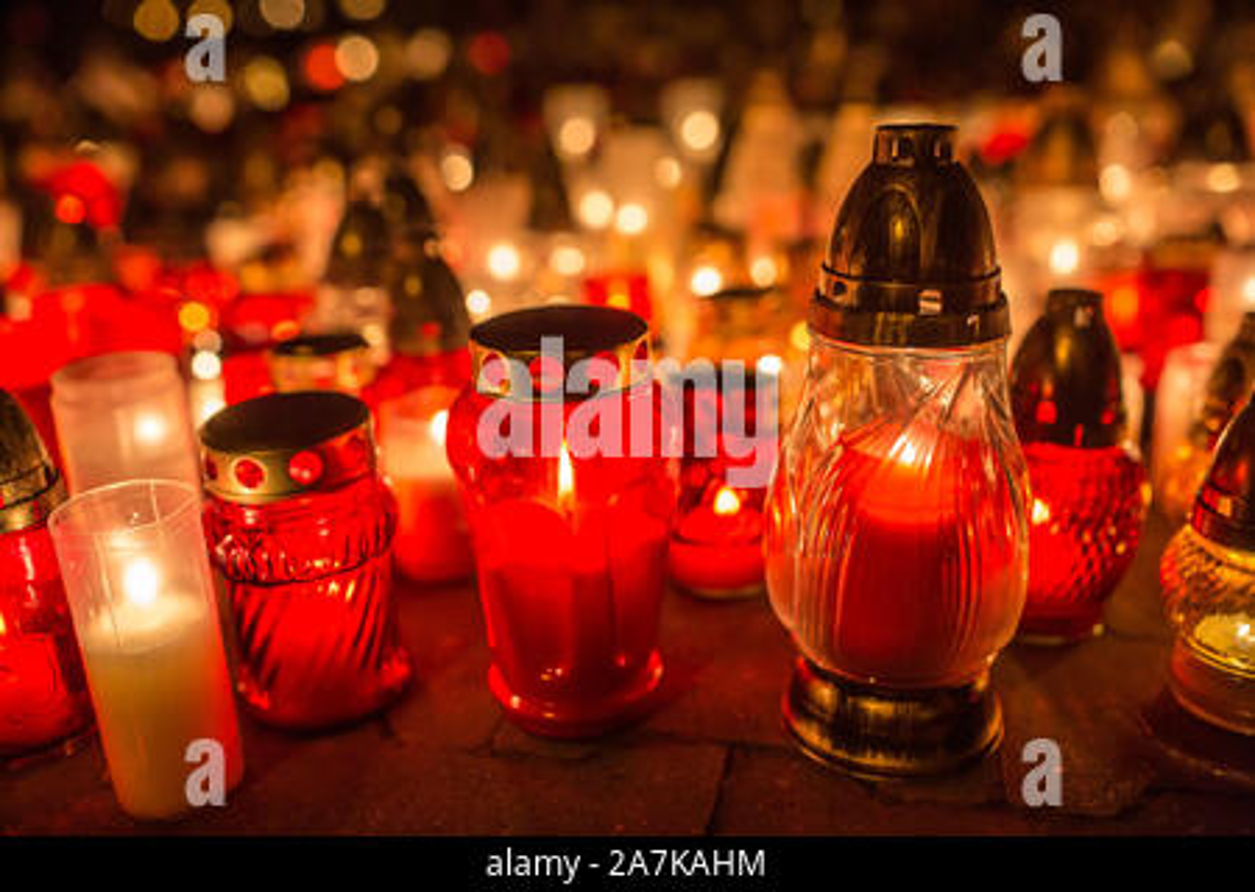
[INFO] the glass candle holder at pixel (904,478) major axis length: 261 millimeters
[INFO] which bigger the red glass votive candle at pixel (567,514) or the red lantern with black lid at pixel (1075,466): The red glass votive candle
[INFO] the white candle in glass at pixel (149,639) width: 57 millimeters
[INFO] the glass candle holder at pixel (904,478) width across: 101 millimeters
[INFO] the red glass votive candle at pixel (567,514) est. width: 84 millimeters
[INFO] the black plastic lid at pixel (913,252) grip opening: 84 millimeters
[INFO] the white candle in glass at pixel (149,639) real-world length: 134 millimeters
[INFO] lens-to-red glass votive candle at pixel (567,514) distance: 668 millimeters
